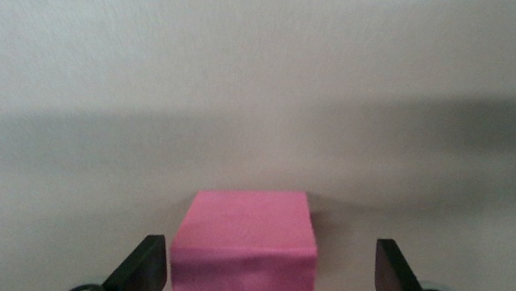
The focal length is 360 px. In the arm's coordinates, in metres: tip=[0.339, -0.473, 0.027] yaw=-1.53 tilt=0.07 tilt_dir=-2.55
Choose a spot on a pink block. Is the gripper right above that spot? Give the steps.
Pink block: at (243, 266)
Where the gripper would land: (271, 256)
Offset right in the image ≈ -0.011 m
Offset up in the image ≈ 0.009 m (as if seen from straight overhead; perspective puts the point's pixel below the landing spot)
Image right, in the arm's axes = (cos(yaw), sin(yaw)) = (cos(-1.53), sin(-1.53)) = (0.041, -0.999)
Image up, in the arm's axes = (-sin(yaw), cos(yaw)) = (0.999, 0.041)
Move = offset right × image right + offset up × image up = -0.011 × (0.041, -0.999) + 0.009 × (0.999, 0.041) = (0.009, 0.011) m
New position = tip + move = (0.339, -0.473) + (0.009, 0.011) = (0.348, -0.462) m
Length of the move = √(0.009² + 0.011²) = 0.014 m
Lined up (within 0.02 m)? 0.014 < 0.02, so yes
